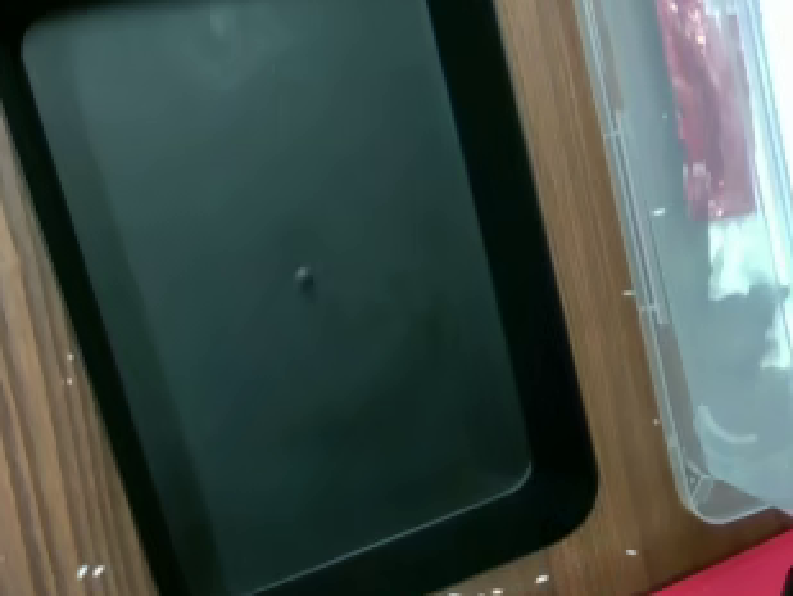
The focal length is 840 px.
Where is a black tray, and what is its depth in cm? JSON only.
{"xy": [247, 60], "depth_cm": 34.1}
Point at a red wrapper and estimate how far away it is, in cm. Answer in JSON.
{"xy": [714, 129], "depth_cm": 39.1}
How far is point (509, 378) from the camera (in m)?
0.388
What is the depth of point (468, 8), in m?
0.349
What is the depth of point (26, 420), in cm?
32.4
